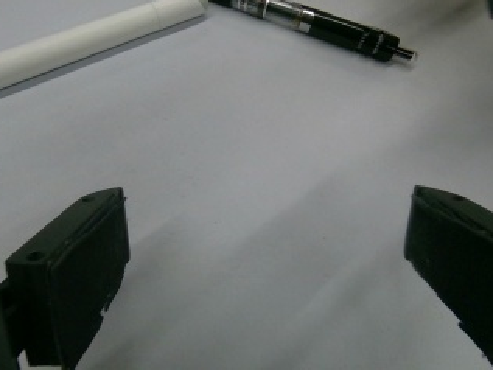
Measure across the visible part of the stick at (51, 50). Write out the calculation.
Actual size ≈ 1.3 cm
Edge pixels: (46, 36), (57, 67)
Apparent size = sqrt((57 - 46)^2 + (67 - 36)^2) = 33 px
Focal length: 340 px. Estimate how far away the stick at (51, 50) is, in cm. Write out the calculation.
Distance = focal length * actual size / apparent size = 340 * 1.3 / 33 = 13.4 cm
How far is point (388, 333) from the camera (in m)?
0.113
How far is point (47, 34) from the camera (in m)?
0.159
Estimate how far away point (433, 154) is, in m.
0.149
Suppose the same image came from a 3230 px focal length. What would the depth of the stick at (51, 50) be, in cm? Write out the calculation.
Distance = focal length * actual size / apparent size = 3230 * 1.3 / 33 = 127.2 cm
